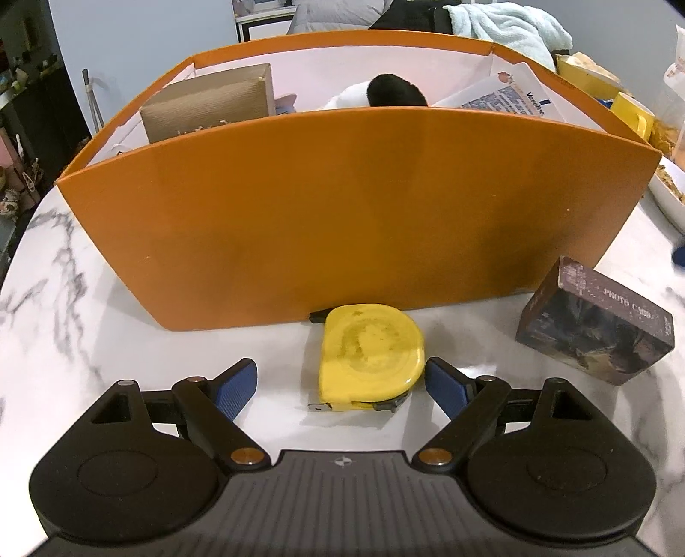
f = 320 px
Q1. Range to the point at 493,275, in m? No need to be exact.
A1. The camera sees the point at 493,275 at a depth of 0.16 meters.

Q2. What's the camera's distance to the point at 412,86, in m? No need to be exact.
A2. From where the picture was taken, the point at 412,86 is about 0.18 meters away.

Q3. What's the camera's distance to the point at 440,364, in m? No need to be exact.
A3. The depth of the point at 440,364 is 0.13 meters.

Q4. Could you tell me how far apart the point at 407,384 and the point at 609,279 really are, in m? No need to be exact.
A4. A straight line from the point at 407,384 to the point at 609,279 would be 0.12 meters long.

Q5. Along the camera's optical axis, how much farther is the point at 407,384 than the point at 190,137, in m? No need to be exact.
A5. Subtracting the depth of the point at 190,137 from that of the point at 407,384 gives 0.05 meters.

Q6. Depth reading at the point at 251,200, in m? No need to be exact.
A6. The distance between the lens and the point at 251,200 is 0.11 meters.

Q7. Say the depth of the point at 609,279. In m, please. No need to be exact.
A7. Relative to the camera, the point at 609,279 sits at a depth of 0.12 meters.

